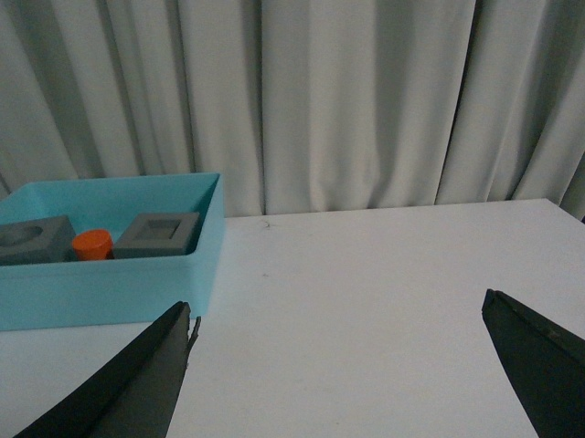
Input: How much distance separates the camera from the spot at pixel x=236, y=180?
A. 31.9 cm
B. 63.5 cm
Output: B
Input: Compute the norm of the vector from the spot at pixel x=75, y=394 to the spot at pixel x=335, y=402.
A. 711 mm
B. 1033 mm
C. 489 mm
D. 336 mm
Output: D
